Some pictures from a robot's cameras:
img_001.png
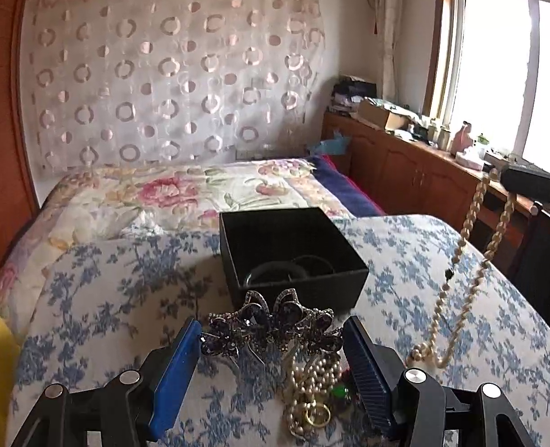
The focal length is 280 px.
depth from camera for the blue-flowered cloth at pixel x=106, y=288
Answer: 0.9 ft
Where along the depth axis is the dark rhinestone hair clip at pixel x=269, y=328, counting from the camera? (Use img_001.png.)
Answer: 0.4 ft
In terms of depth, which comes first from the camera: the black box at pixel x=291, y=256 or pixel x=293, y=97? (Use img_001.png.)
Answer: the black box at pixel x=291, y=256
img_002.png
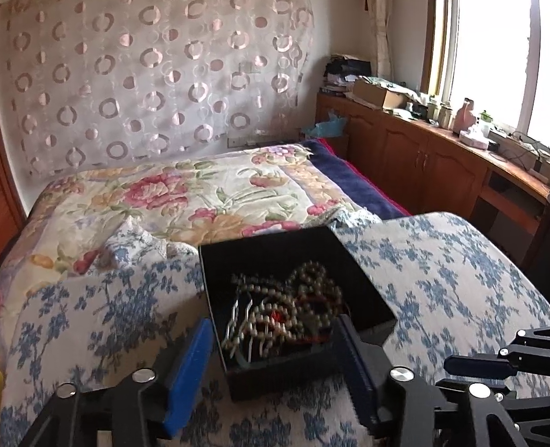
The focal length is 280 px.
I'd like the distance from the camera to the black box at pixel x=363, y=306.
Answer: 0.7 ft
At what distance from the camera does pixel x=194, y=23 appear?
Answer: 4.8 ft
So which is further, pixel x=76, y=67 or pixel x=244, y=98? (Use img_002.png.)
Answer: pixel x=244, y=98
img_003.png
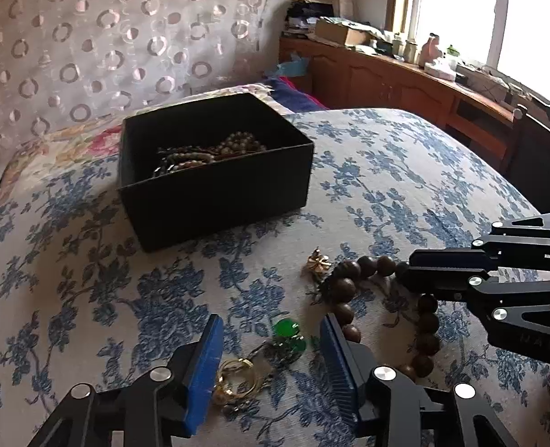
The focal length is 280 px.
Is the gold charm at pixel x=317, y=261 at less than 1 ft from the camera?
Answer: yep
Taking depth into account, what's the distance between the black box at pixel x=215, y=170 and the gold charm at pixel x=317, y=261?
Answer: 0.3 ft
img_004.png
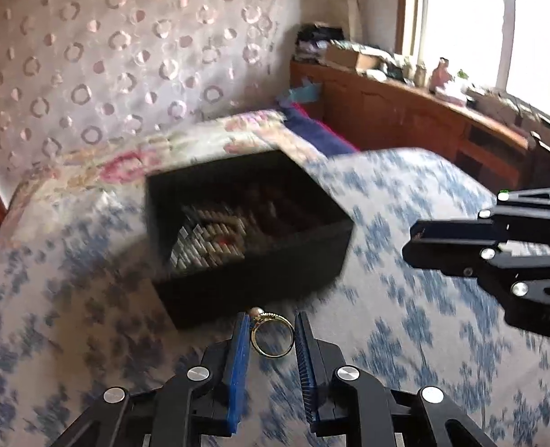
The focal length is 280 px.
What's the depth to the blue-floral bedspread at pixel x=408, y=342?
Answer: 0.5 ft
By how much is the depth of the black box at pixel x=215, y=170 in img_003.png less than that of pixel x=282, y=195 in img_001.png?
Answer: 3.3 ft
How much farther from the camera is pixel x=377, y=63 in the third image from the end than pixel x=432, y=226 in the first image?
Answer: 4.2 ft
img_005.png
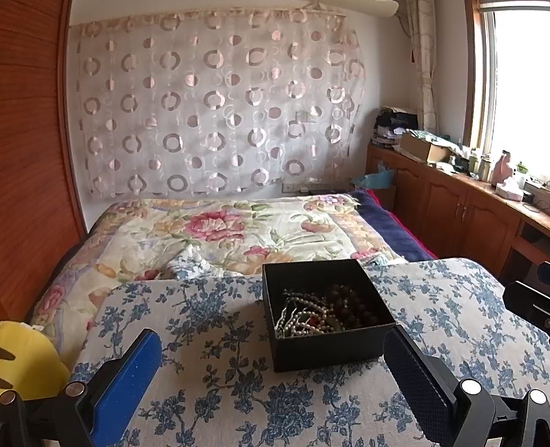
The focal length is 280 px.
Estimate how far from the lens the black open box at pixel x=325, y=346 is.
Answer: 0.8 ft
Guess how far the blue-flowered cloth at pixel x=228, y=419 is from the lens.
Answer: 0.7 ft
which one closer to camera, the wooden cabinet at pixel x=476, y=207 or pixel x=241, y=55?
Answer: the wooden cabinet at pixel x=476, y=207
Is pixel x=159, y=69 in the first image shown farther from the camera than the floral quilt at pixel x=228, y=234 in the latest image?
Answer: yep
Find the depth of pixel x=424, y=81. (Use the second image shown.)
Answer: 5.2 ft
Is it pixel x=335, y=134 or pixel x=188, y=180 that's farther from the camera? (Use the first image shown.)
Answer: pixel x=335, y=134
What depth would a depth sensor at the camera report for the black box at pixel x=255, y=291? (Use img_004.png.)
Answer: 0.6 ft
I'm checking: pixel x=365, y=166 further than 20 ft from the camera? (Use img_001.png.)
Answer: nope
